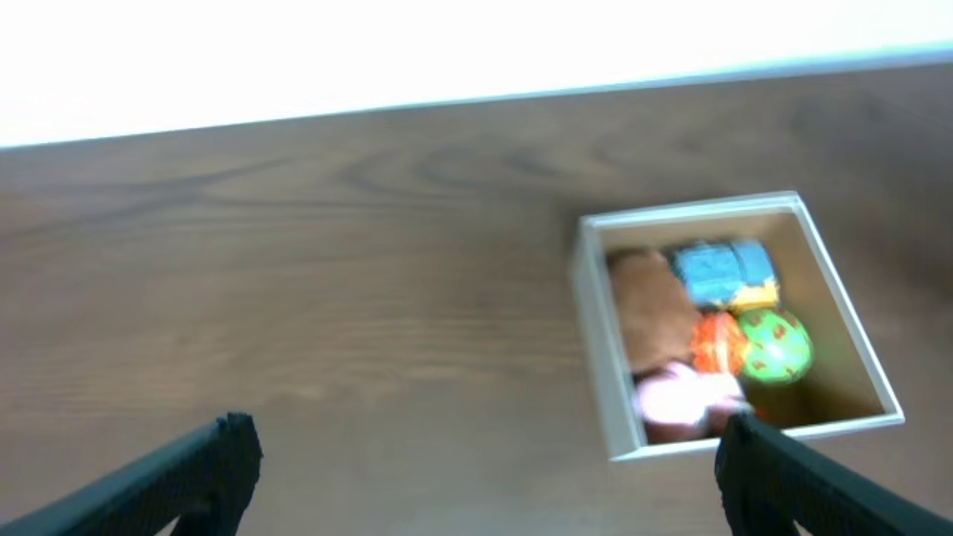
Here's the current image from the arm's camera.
Input: how far r the fingers from the green ball near <779, 359>
Give it in mm.
Output: About 393 mm
Input: Could you tell me how far to the left or right the orange ball near <719, 341> is from the fingers? Give it in mm.
Output: Right: 193 mm
Input: How far should I advance the hand so its fingertips are level with the orange ball near <719, 341>? Give it in mm.
Output: About 251 mm
